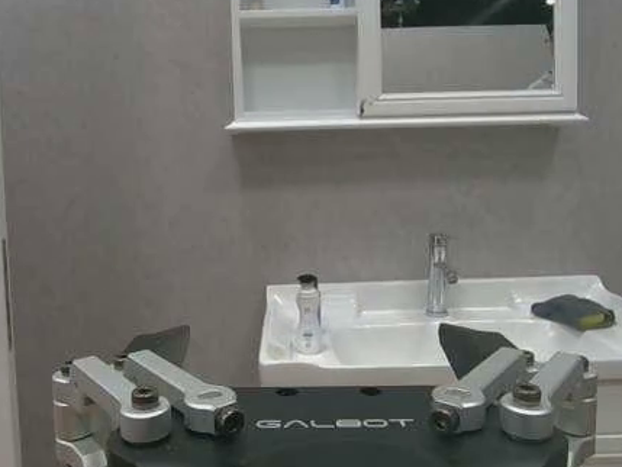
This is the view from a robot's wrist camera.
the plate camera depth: not in frame
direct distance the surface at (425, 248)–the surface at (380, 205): 0.14 metres
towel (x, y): (574, 312)
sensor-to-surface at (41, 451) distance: 1.31 metres
